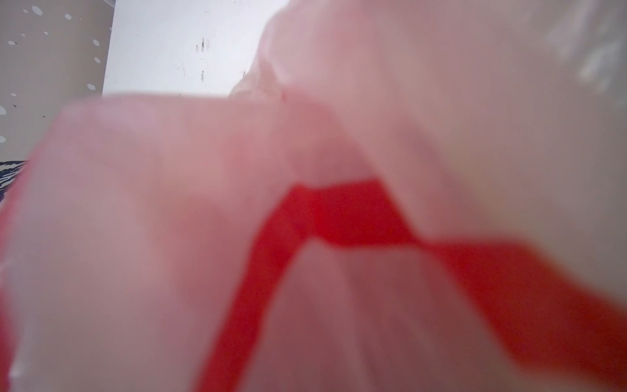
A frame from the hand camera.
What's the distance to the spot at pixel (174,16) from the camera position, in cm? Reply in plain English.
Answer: From where the picture was taken, the spot at pixel (174,16) is about 28.9 centimeters away.
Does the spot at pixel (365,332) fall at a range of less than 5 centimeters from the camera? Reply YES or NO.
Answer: NO
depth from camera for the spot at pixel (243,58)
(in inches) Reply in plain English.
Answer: Measured from the camera, the spot at pixel (243,58) is 8.7 inches away.
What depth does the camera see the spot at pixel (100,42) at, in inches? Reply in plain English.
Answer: Looking through the camera, the spot at pixel (100,42) is about 16.2 inches away.
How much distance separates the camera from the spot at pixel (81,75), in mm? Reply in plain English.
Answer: The spot at pixel (81,75) lies at roughly 388 millimeters from the camera.
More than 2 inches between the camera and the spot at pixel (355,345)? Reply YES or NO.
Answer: YES
